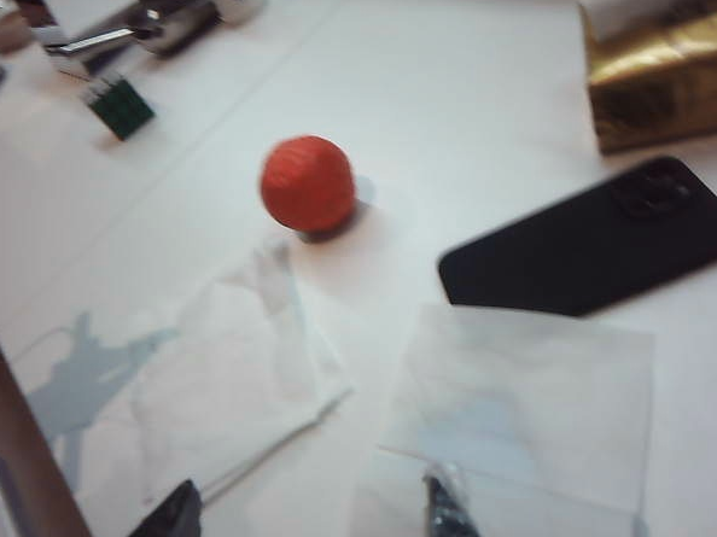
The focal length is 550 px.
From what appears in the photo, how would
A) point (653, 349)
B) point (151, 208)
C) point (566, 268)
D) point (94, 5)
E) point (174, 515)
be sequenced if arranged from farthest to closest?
point (94, 5), point (151, 208), point (566, 268), point (653, 349), point (174, 515)

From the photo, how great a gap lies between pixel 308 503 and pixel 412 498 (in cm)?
6.2

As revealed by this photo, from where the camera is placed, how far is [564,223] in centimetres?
34.0

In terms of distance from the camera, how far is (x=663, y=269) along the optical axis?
29.5 centimetres

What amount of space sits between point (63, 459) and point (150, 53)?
686 millimetres

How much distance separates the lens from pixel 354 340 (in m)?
0.36

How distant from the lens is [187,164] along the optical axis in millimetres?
613

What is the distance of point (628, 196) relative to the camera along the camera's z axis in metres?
0.33

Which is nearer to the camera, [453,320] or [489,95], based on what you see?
[453,320]

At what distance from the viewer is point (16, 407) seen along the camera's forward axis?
474 millimetres

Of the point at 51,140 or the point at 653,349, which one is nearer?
the point at 653,349

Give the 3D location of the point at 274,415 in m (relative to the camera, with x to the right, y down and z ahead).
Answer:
(-0.054, 0.094, 0.351)

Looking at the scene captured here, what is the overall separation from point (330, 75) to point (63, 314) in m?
0.36

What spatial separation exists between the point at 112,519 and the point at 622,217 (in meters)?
0.37

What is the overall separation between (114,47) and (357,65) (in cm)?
54.4

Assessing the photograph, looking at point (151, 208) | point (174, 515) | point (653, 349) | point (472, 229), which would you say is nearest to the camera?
point (174, 515)

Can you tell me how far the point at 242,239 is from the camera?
0.49 metres

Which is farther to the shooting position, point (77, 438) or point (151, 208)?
point (151, 208)

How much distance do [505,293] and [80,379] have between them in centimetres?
35.0

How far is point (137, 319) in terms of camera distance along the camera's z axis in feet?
1.55

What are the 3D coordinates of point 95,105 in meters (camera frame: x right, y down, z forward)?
(-0.317, -0.197, 0.674)

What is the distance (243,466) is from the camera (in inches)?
13.32

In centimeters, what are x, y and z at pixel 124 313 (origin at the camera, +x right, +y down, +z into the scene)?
(-20.6, 3.9, 48.8)
